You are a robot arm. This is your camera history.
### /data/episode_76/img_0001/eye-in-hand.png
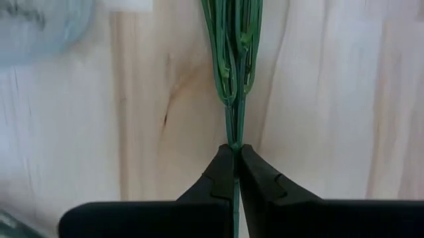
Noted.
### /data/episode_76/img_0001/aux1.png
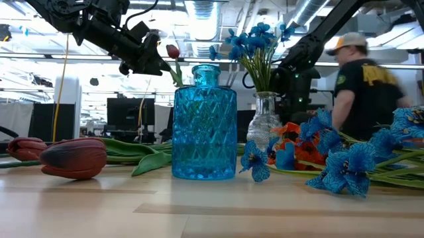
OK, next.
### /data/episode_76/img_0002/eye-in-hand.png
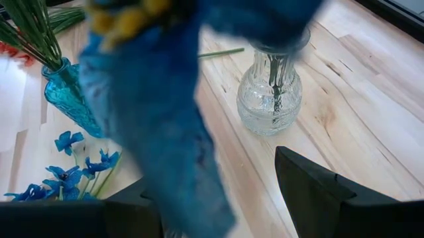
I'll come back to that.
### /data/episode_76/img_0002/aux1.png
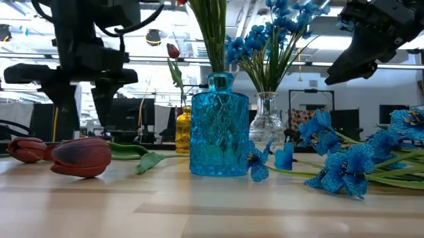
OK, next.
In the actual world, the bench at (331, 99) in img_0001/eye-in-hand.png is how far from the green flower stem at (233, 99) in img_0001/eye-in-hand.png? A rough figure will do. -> approx 5 centimetres
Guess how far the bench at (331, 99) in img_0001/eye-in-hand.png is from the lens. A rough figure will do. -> Estimated at 11 centimetres.
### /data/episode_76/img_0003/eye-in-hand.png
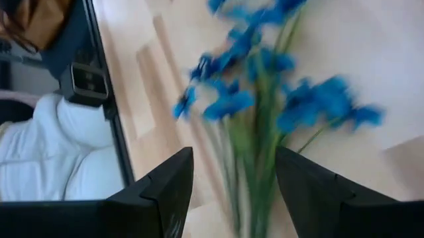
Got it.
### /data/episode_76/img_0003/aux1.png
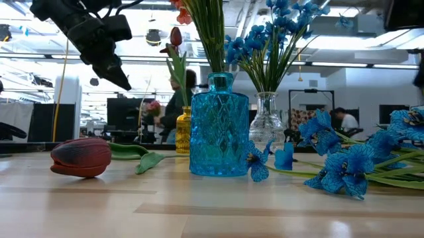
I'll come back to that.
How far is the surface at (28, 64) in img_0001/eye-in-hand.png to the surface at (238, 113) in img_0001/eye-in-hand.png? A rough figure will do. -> That's roughly 10 centimetres.
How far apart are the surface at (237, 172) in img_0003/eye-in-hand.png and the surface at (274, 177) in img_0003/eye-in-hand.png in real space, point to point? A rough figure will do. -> Approximately 3 centimetres.
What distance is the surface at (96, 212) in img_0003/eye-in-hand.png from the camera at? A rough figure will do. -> Depth: 3 centimetres.
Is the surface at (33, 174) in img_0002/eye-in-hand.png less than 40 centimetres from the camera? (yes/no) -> Yes
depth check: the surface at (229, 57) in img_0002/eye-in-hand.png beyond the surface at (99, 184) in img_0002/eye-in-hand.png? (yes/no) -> Yes
